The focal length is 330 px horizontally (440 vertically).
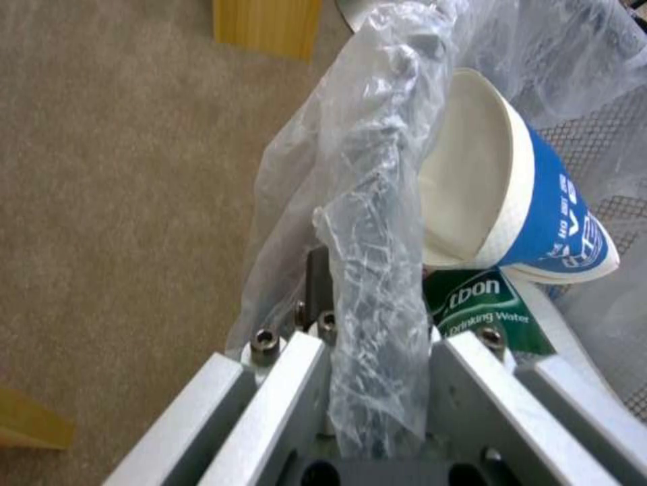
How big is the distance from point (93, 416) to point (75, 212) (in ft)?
0.832

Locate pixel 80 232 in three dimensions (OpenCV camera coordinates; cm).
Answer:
(-38.4, -1.4, 52.0)

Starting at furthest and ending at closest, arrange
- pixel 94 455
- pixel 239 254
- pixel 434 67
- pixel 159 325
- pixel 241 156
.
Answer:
1. pixel 241 156
2. pixel 239 254
3. pixel 159 325
4. pixel 94 455
5. pixel 434 67

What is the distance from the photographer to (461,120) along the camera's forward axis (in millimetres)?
128

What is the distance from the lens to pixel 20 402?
0.308 m

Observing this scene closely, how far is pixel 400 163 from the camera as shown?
0.097m

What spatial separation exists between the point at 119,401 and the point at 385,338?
47.5 cm

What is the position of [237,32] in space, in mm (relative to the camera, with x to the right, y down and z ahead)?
(-194, -366, 755)

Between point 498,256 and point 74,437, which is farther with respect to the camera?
point 74,437

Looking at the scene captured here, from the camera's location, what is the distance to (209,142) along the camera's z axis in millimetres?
668

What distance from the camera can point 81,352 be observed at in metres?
0.453

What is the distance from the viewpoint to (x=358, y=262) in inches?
3.74

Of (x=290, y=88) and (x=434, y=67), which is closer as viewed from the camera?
(x=434, y=67)

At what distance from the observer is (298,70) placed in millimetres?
812

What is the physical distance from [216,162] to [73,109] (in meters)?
0.277

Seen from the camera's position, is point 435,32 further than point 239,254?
No

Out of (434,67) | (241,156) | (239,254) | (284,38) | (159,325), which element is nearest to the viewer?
(434,67)

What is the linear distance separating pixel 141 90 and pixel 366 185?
73.7cm

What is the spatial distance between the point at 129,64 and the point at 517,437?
841 mm

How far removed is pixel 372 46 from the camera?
0.112 meters

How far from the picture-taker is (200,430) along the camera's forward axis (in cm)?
6.8

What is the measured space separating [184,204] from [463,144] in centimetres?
54.8

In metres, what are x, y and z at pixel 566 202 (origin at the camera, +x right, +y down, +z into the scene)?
(0.098, -0.013, 0.131)
